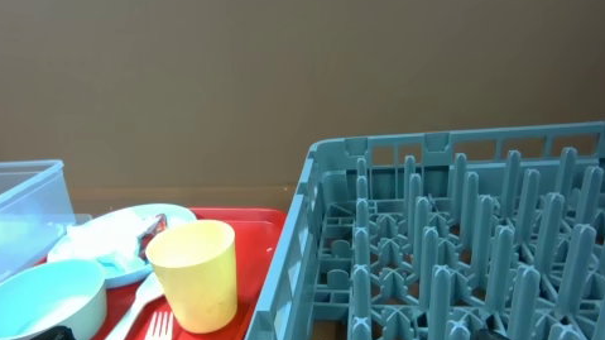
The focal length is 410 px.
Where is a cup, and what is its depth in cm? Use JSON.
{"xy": [193, 274], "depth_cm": 32.9}
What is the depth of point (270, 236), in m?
0.512
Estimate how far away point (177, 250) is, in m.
0.382
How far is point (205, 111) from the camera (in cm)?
64.6
